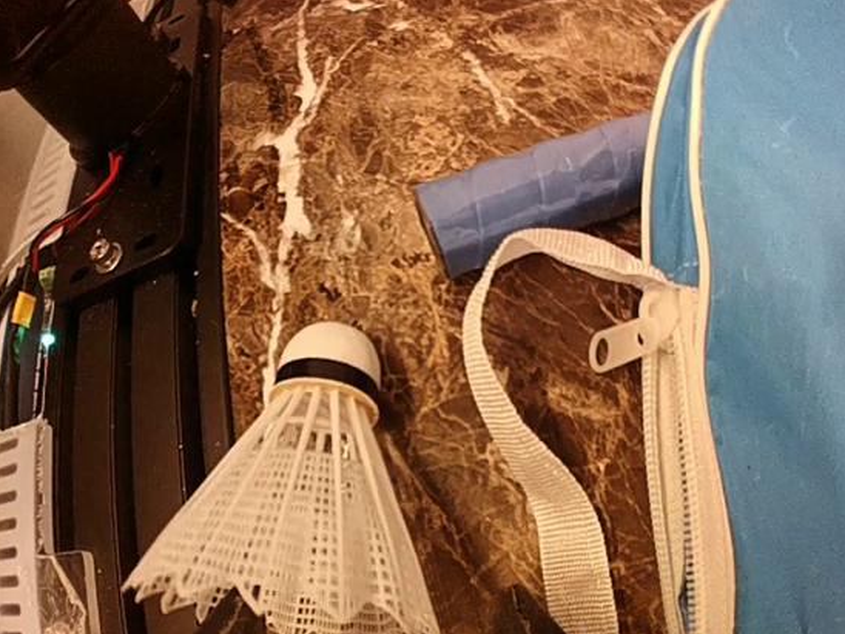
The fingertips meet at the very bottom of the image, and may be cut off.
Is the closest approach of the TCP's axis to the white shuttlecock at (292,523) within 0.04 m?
Yes
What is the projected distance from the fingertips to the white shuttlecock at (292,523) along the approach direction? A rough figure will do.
2 cm
